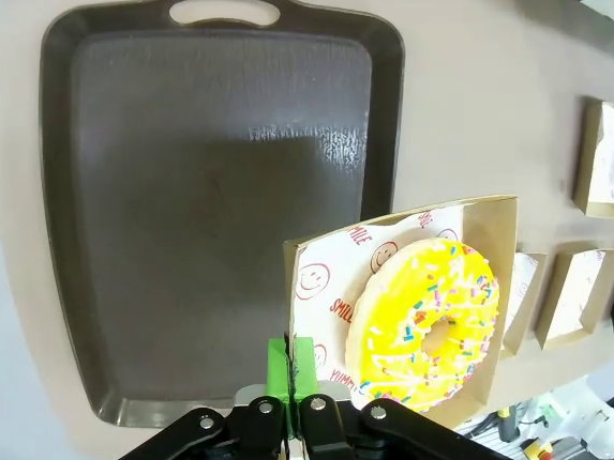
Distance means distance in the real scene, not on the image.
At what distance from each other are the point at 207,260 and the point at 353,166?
15.1cm

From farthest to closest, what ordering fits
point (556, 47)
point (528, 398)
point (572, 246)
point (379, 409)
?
point (528, 398) → point (572, 246) → point (556, 47) → point (379, 409)

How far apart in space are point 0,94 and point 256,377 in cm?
36.6

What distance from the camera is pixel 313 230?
344 mm

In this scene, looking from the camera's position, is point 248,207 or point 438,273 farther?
point 248,207

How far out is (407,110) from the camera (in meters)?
0.336

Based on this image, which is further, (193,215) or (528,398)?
(528,398)

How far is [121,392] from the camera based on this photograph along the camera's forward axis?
0.349 metres

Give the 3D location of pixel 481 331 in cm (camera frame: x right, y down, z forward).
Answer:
(9.0, 5.2, 18.2)

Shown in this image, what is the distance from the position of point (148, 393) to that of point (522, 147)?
48.1 centimetres

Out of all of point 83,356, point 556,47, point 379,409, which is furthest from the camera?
point 556,47

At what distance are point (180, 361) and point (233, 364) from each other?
0.173ft

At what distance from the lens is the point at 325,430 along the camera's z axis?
0.091m

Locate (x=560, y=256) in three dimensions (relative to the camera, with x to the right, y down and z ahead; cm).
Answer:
(33.4, 3.3, 43.5)

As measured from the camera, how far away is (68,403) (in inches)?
13.42

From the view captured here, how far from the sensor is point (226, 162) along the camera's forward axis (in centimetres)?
30.8

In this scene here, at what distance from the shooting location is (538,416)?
30.04 inches

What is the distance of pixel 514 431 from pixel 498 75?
815mm

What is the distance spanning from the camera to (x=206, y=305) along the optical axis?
341 millimetres

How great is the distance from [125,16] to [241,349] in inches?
12.40

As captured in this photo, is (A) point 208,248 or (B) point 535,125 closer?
(A) point 208,248

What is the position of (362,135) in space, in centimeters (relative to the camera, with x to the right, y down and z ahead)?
(4.8, -8.2, 32.8)

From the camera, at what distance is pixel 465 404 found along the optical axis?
0.697 feet
